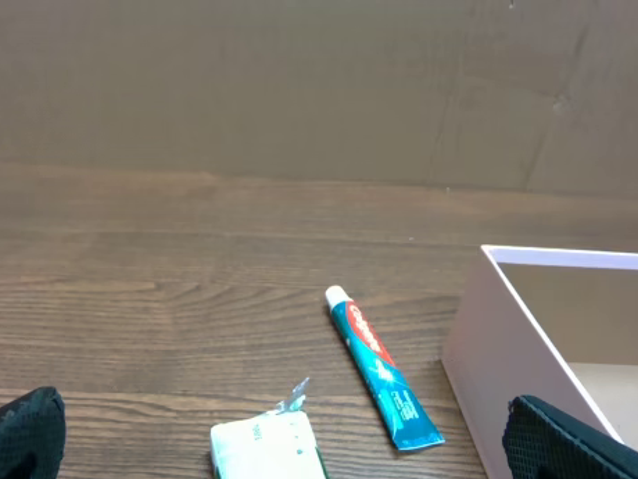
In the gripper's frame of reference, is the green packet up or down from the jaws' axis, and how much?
In the tool frame, the up-or-down offset from the tool line to the green packet is 12.7 centimeters down.

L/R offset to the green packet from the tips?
The side-to-side move that centers the gripper on the green packet is 1.2 centimeters left.

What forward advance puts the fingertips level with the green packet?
Only counting the approach direction, the green packet is forward of the fingertip plane by 9.9 centimeters.

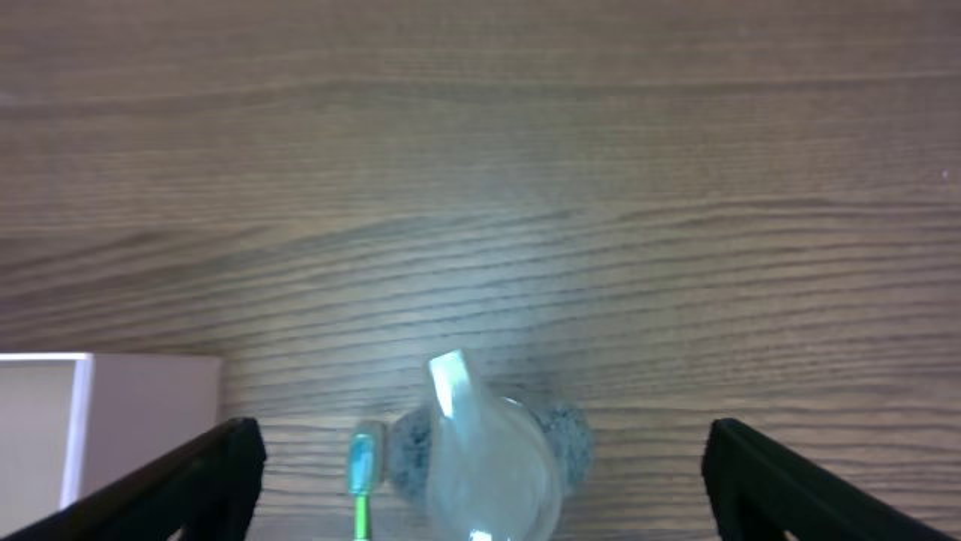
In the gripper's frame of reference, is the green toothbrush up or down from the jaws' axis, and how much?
In the tool frame, the up-or-down offset from the tool line to the green toothbrush is 12.8 centimeters down.

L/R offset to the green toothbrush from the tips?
The side-to-side move that centers the gripper on the green toothbrush is 6.0 centimeters left.

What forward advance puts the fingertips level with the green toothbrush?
Only counting the approach direction, the green toothbrush is forward of the fingertip plane by 12.5 centimeters.

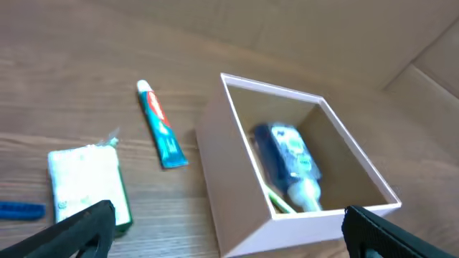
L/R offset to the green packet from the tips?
The side-to-side move that centers the gripper on the green packet is 13.3 centimeters left.

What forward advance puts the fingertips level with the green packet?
Only counting the approach direction, the green packet is forward of the fingertip plane by 10.2 centimeters.

